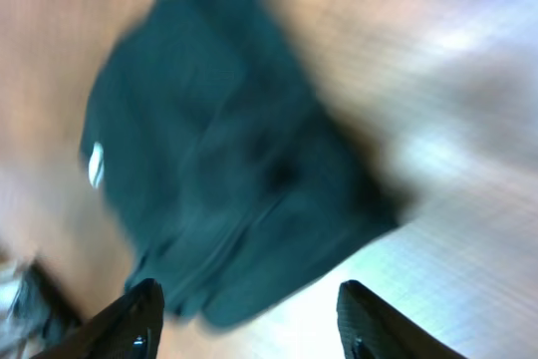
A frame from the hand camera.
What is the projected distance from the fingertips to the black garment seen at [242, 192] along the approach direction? 88mm
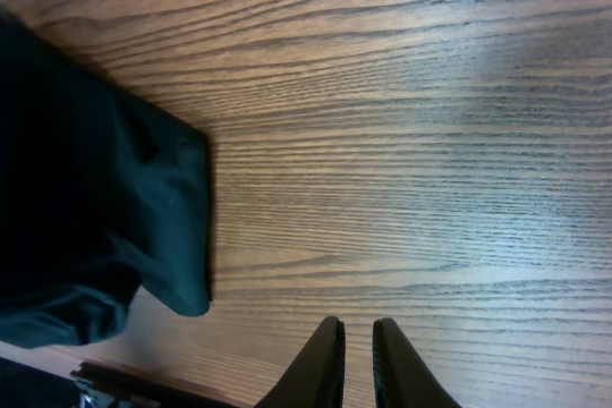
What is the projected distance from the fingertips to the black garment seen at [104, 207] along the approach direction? 153mm
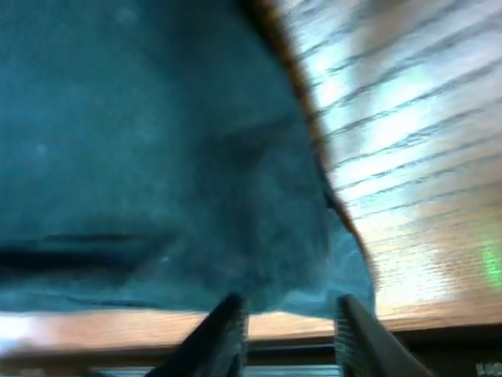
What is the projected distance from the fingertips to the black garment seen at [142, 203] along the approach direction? 27mm
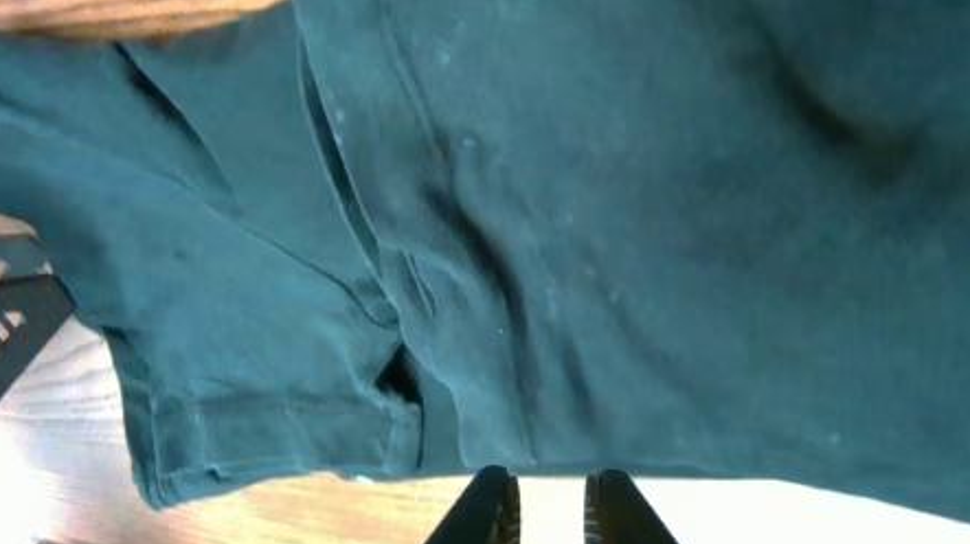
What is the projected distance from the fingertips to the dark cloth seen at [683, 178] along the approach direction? 77mm
